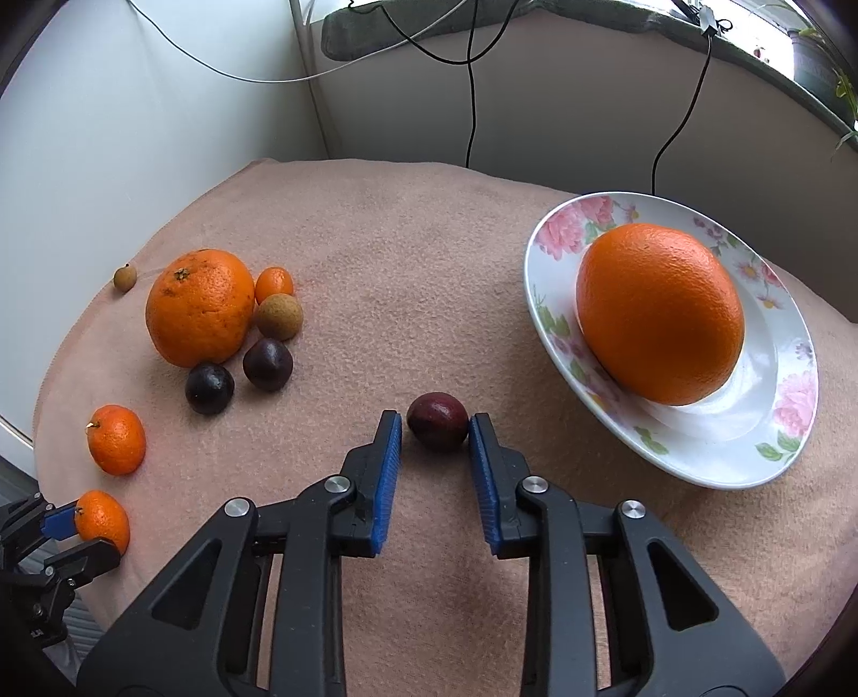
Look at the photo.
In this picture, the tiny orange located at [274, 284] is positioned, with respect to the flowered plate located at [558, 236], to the left.
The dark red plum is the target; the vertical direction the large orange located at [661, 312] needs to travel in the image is down.
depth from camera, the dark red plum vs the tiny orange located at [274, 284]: closer
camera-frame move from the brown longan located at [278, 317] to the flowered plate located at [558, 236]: 6 in to the right, 2 in up and 0 in back
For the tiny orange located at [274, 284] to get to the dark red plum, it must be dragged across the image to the right.
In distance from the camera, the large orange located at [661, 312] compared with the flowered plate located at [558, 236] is closer.
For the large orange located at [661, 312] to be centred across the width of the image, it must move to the left.
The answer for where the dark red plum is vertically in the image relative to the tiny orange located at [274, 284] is down.
